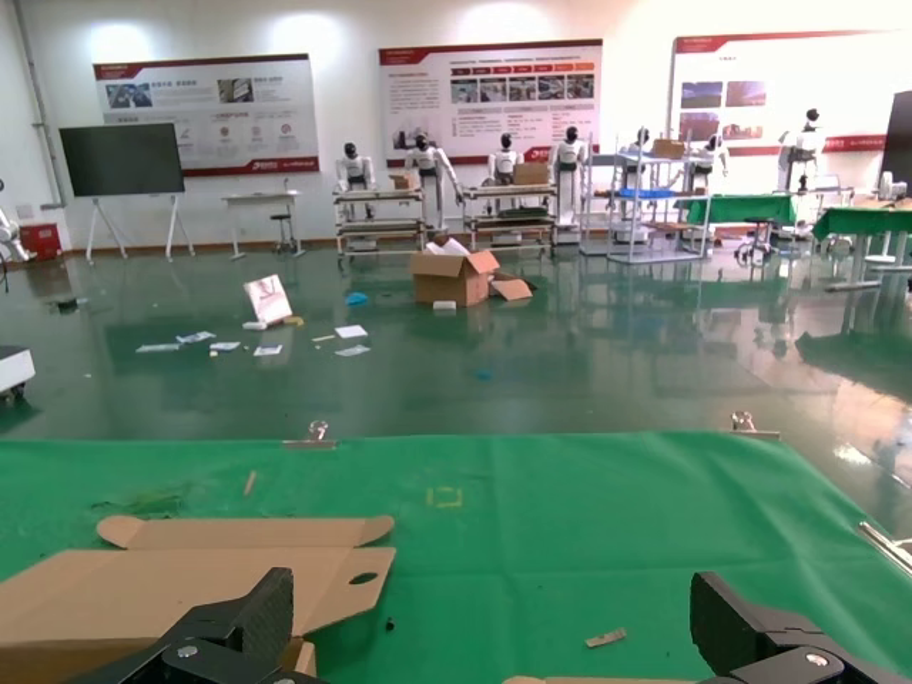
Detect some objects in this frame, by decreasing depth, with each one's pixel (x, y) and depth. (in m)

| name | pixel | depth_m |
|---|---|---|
| white desk | [288, 198] | 6.978 |
| white humanoid robot | [431, 161] | 6.922 |
| white humanoid robot | [354, 171] | 6.894 |
| white humanoid robot | [502, 163] | 6.854 |
| white humanoid robot | [567, 158] | 6.796 |
| metal rack | [629, 241] | 6.784 |
| metal rack | [476, 224] | 6.774 |
| metal rack | [348, 230] | 6.704 |
| wall poster board | [465, 97] | 6.675 |
| wall poster board | [237, 116] | 6.526 |
| red box | [43, 240] | 6.479 |
| black television screen | [106, 160] | 6.460 |
| wall poster board | [751, 90] | 6.375 |
| white humanoid robot | [801, 148] | 6.226 |
| open brown cardboard box | [71, 613] | 0.423 |

